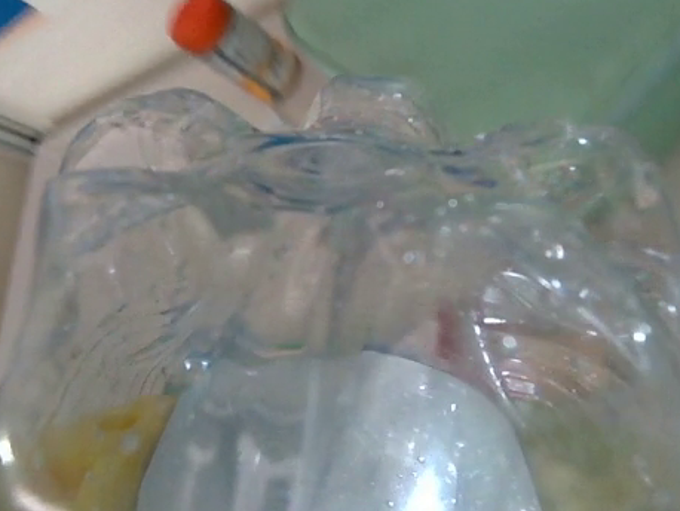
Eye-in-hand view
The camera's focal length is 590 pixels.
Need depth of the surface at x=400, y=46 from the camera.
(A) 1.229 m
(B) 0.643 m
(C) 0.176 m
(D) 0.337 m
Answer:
D
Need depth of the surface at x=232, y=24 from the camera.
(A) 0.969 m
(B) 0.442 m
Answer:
B
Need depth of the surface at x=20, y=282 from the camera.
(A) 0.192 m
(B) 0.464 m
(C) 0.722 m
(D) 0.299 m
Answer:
C
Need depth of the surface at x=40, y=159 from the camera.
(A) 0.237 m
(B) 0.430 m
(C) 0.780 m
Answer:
C
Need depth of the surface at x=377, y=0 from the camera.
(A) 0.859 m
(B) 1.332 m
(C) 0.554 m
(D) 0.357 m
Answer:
D
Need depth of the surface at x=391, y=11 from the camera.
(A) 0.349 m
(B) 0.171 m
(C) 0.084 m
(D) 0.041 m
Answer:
A
